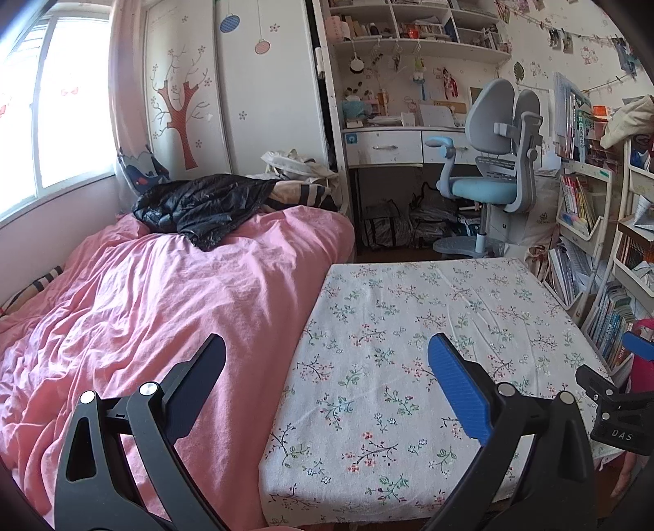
depth at the bed at (143, 306): 46.1 cm.
depth at the spot at pixel (349, 276): 55.3 cm.
depth at the spot at pixel (295, 323): 42.1 cm.
depth at the spot at pixel (523, 381): 23.8 cm.
